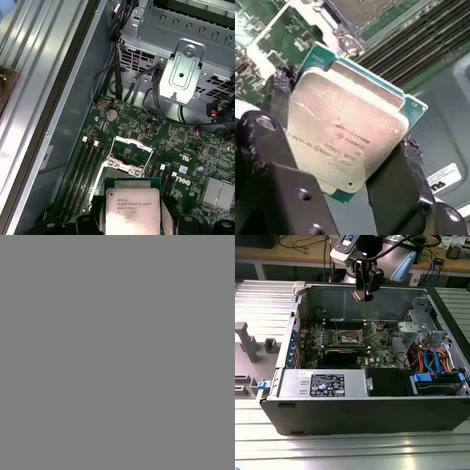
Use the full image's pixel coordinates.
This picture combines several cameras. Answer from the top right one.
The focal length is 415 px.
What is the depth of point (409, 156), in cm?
14.6
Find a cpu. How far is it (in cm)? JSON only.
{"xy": [350, 124], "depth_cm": 14.5}
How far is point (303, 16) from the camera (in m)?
0.290
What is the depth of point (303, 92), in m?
0.142
